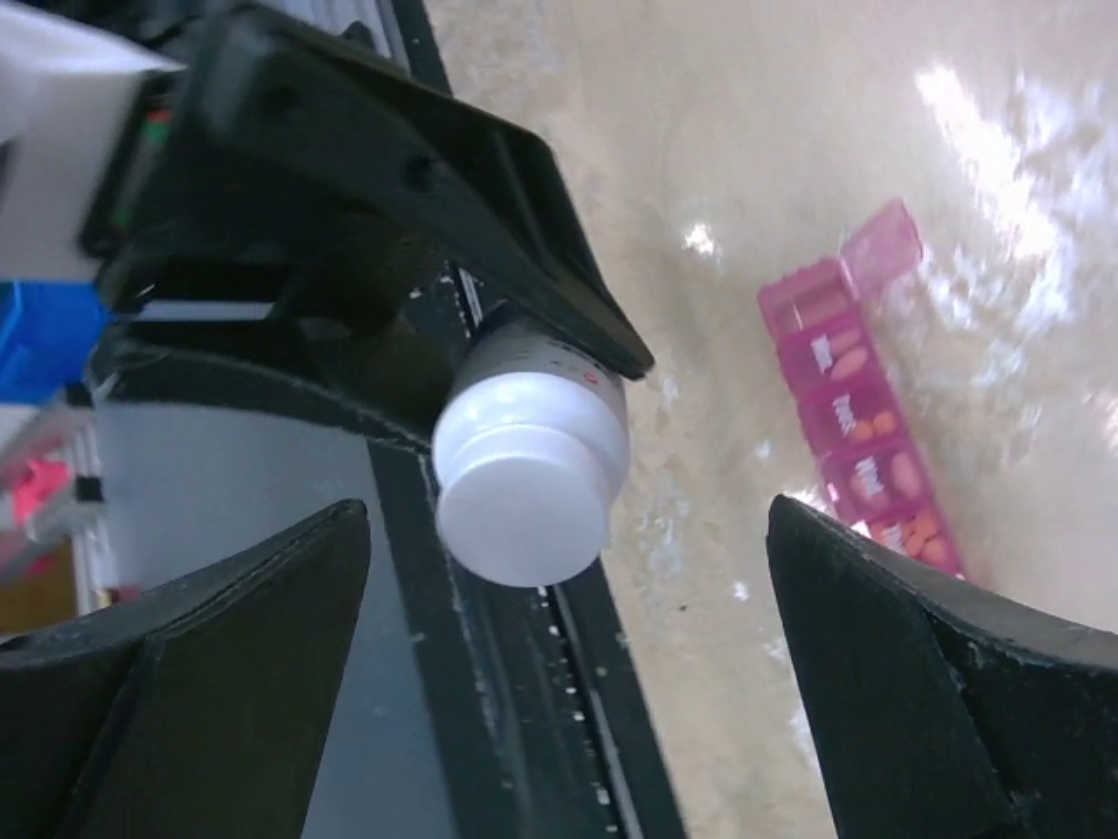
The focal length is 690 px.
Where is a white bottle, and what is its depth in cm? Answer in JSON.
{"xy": [530, 450], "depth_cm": 14.7}
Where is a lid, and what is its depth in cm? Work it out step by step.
Location: (521, 516)
Endpoints: (439, 500), (607, 511)
Size in the image = √((607 - 439)² + (511 - 500)²) = 168 px
Real size ≈ 3.7 cm
Distance = focal length × real size / size in the image = 690 × 3.7 / 168 = 15.2 cm
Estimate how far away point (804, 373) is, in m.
0.30
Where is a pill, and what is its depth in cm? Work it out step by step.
Location: (905, 476)
Endpoints: (898, 454), (912, 498)
Size in the image = √((912 - 898)² + (498 - 454)²) = 46 px
Real size ≈ 1.8 cm
Distance = focal length × real size / size in the image = 690 × 1.8 / 46 = 27.0 cm
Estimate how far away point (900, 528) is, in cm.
27.8
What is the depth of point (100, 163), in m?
0.15
